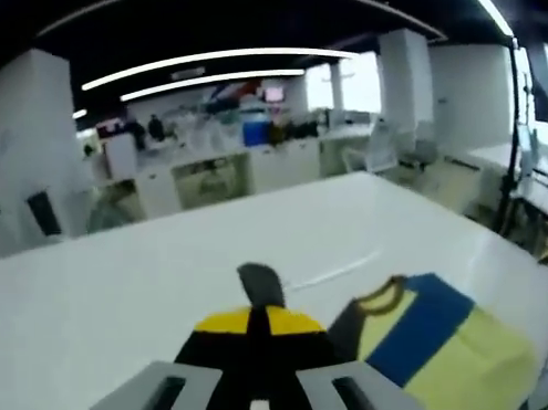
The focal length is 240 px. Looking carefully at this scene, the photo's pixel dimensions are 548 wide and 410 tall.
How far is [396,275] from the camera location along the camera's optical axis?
1.592ft

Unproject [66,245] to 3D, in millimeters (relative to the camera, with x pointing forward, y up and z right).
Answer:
(746, -186, -932)

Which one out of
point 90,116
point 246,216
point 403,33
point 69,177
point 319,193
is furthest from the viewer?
point 90,116

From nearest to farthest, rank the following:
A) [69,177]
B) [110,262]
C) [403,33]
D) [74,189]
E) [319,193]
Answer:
[110,262] < [319,193] < [74,189] < [69,177] < [403,33]

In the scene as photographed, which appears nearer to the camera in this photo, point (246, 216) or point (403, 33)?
point (246, 216)

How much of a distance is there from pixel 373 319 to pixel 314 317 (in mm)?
119

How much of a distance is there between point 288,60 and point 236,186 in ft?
13.25

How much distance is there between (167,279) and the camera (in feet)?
1.85

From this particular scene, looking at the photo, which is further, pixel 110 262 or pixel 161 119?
pixel 161 119

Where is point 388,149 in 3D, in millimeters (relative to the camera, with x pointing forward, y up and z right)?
(2264, 588, 1228)

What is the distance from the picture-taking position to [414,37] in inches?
110.86

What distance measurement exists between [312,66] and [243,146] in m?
4.75

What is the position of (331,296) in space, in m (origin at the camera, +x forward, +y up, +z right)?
(0.472, -0.197, 0.127)

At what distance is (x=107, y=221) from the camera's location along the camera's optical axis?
2.19 m

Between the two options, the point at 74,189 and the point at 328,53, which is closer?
the point at 74,189

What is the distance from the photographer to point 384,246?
1.997 ft

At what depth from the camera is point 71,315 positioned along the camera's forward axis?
15.57 inches

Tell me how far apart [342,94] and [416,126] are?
3.20 metres

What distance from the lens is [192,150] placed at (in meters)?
2.16

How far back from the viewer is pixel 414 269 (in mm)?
501

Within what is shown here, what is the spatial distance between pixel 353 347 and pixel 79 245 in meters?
1.06

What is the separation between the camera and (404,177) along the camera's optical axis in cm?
324.9

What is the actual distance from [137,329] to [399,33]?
189.34 inches
